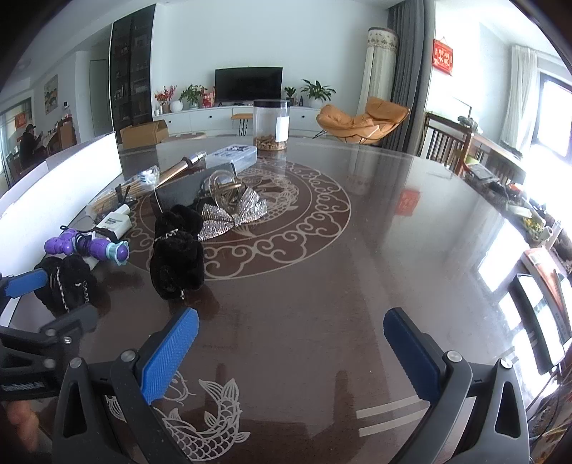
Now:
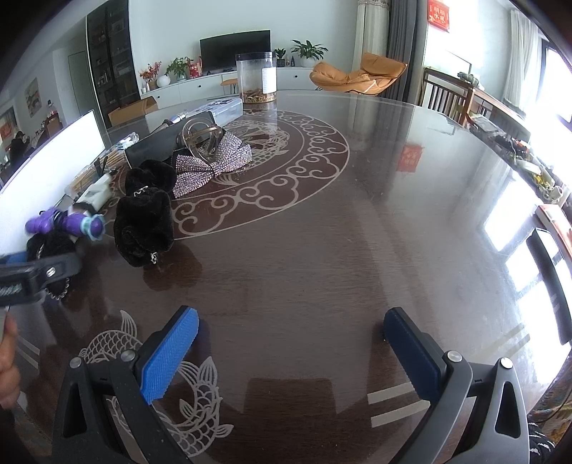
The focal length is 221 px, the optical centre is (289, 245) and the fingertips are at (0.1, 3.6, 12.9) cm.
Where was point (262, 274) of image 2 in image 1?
[276, 316]
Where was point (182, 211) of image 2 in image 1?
[206, 255]
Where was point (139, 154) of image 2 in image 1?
[168, 196]
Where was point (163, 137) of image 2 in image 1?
[190, 183]
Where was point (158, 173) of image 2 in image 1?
[188, 219]
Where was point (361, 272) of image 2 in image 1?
[354, 318]
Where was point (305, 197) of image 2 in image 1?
[312, 253]
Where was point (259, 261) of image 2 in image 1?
[273, 305]
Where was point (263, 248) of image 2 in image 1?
[277, 296]
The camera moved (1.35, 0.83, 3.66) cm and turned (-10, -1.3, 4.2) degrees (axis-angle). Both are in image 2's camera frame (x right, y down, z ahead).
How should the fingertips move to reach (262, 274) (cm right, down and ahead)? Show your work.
Match in image 1: (276, 316)
Lens distortion: small
Without the rotation = (276, 316) rotated by (10, 1.3, -4.2) degrees = (285, 276)
Parallax in x = 285 - 262 = 23 px
Pixels from centre = 285 - 289 = -4 px
Depth = (focal length × move right - pixels from centre × move ahead) / parallax = (221 × 1.35 - (-4) × 3.66) / 23 = (298.35 - (-14.64)) / 23 = 312.99 / 23 = 13.6 cm
Right of the camera = (x - centre x) × depth / focal length = (262 - 289) × 13.6 / 221 = -1.7 cm
Down from the camera = (y - centre y) × depth / focal length = (274 - 245) × 13.6 / 221 = 1.8 cm
From the fingertips = (right, down, depth) - fingertips = (-1.7, 1.8, 13.6) - (0.1, 3.6, 12.9) = (-1.8, -1.8, 0.7) cm
Between the fingers? maybe
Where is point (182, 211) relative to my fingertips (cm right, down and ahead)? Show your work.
Match in image 1: (206, 255)
Lens distortion: too large to triangulate
Depth by eye ≈ 17.3 cm
Right of the camera ≈ -9.2 cm
Down from the camera ≈ -2.9 cm
From the fingertips = (right, down, depth) - fingertips = (-9.2, -2.9, 17.3) - (0.1, 3.6, 12.9) = (-9.3, -6.5, 4.4) cm
Between the fingers? no
